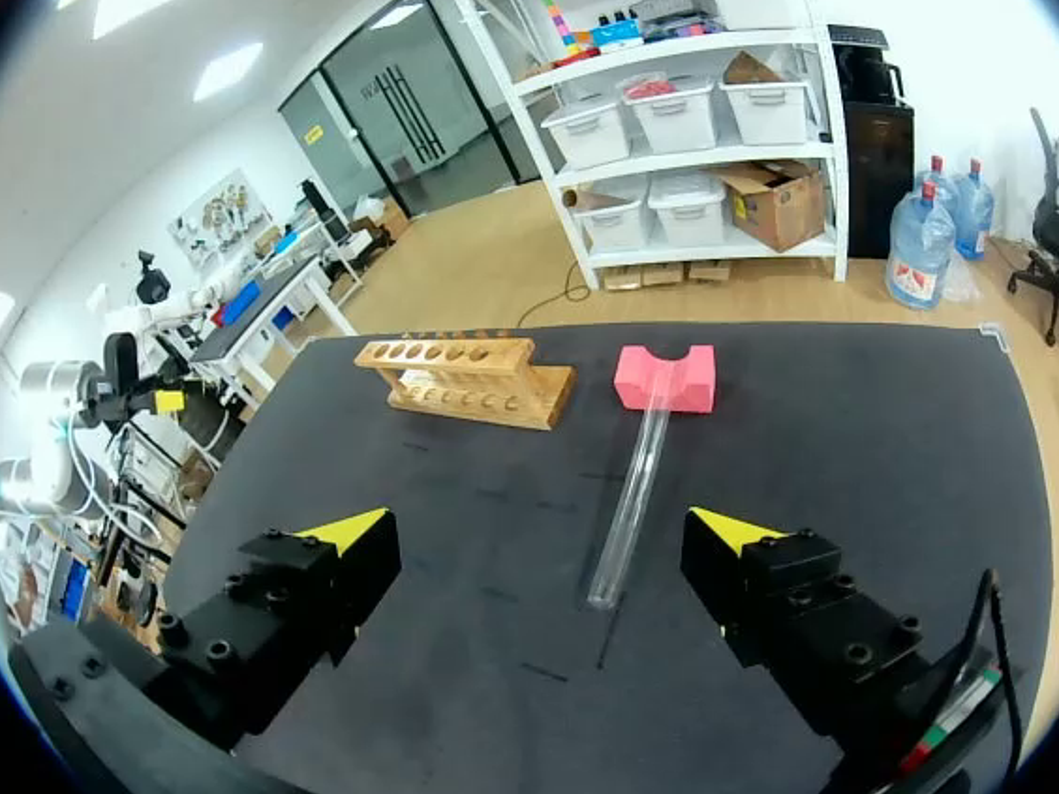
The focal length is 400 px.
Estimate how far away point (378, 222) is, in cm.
351.6
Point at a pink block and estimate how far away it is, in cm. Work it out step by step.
Location: (693, 374)
Edges: (614, 379), (714, 379)
Apparent span = 714 - 614 = 100 px
True span ≈ 8.3 cm
Depth = focal length · true span / apparent span = 400 · 8.3 / 100 = 33.2 cm
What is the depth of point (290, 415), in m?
0.587
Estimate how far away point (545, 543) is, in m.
0.291
